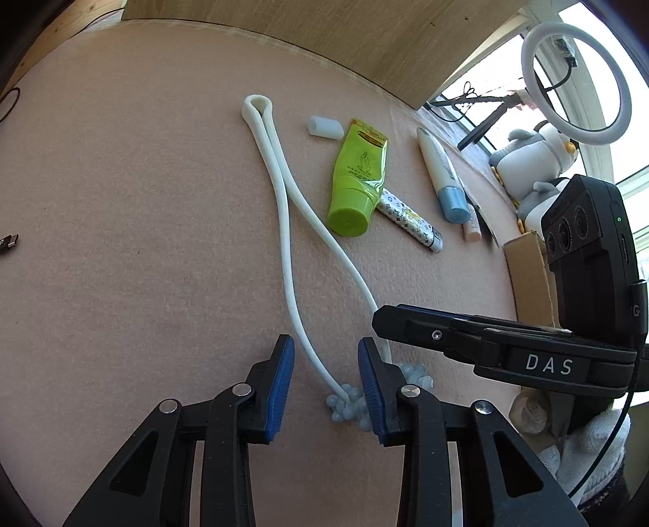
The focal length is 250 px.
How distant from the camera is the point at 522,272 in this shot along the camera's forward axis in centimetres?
30.1

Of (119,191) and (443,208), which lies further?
(443,208)

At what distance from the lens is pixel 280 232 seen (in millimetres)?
139

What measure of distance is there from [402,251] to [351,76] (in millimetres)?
285

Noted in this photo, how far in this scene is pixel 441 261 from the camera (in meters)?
0.22

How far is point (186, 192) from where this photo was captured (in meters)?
0.12

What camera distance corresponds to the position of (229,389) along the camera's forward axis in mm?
75

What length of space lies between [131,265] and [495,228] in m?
0.46

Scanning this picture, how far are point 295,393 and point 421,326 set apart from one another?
0.07 meters

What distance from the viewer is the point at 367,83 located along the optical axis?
0.29 meters

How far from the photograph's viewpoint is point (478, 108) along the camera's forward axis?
0.42 m

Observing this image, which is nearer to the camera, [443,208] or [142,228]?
[142,228]

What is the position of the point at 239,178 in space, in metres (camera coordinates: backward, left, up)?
(-0.144, 0.055, 0.063)

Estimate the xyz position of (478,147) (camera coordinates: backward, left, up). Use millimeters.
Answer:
(-494, -395, 333)

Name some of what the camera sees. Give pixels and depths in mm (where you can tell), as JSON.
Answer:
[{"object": "small white cap", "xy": [325, 128], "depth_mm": 184}, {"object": "green tube", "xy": [357, 178], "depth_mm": 165}, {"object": "patterned tube", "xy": [410, 221], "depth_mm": 199}, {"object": "white looped massager cord", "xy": [284, 211]}, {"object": "ring light", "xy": [576, 81]}, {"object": "blue cap", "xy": [454, 205], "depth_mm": 230}]

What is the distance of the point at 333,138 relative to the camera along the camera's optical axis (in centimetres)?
19.5

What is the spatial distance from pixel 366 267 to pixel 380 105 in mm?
257
